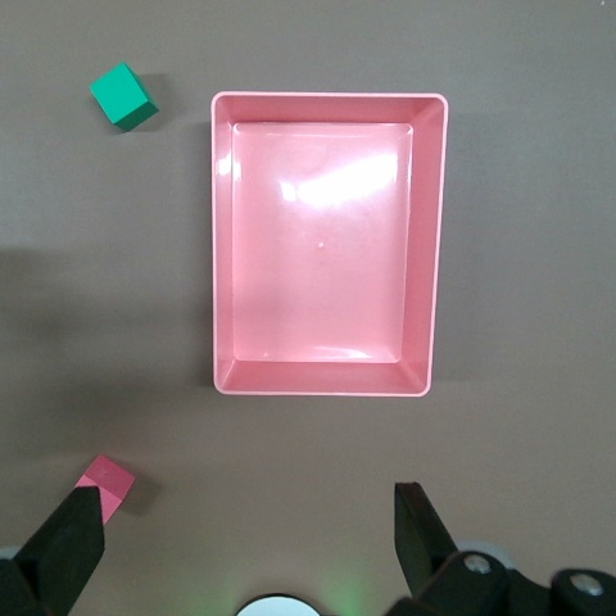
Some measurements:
[request] Let me know whether the tray near 221,257 exceeds 40cm in width.
[reply] No.
[request] Across, is the green cube near 121,98 bigger than 11cm?
[reply] No.
[request] depth from camera for the tray near 221,257
Tell me briefly.
[reply] Along the camera's viewing axis, the tray near 221,257 is 55.8cm out.
[request] distance from camera to the green cube near 121,98? Tell me briefly.
[reply] The green cube near 121,98 lies at roughly 55.1cm from the camera.
